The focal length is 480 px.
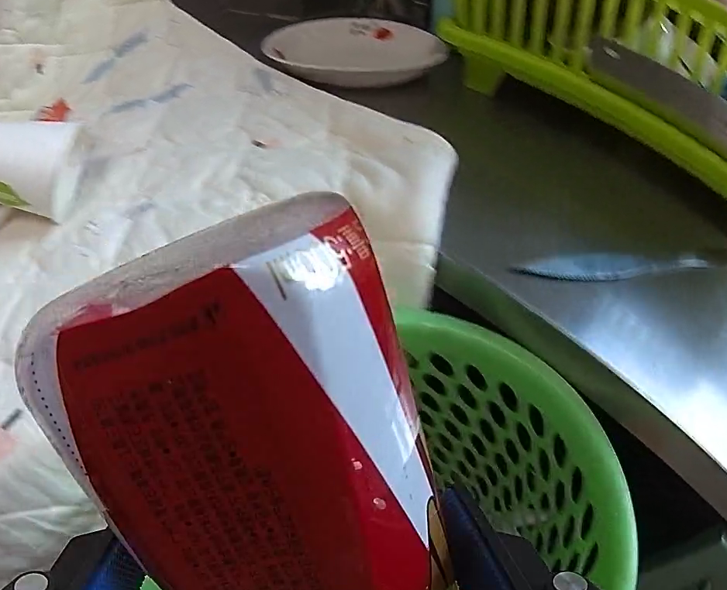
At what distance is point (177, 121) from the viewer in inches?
14.31

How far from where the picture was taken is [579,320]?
0.252m

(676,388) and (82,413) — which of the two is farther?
(676,388)

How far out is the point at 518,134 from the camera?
38.2 cm

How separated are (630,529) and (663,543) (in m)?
0.127

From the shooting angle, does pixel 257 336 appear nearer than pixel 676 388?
Yes

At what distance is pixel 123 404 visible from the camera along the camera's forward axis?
61 millimetres

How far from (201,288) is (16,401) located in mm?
209

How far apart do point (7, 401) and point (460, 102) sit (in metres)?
0.424

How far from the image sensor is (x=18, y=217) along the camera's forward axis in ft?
0.943

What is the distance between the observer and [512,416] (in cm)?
28.3

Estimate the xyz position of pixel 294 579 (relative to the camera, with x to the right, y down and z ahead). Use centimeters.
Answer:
(-1.1, 4.9, 7.1)

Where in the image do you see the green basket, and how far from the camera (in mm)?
(523, 415), 276 mm

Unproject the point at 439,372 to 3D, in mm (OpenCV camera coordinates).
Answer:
(49, 48, 297)

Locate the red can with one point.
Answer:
(267, 469)

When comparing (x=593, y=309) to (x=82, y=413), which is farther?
(x=593, y=309)

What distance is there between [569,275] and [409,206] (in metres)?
0.105

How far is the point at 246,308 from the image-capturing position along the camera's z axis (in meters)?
0.061

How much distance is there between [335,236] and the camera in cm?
7.2
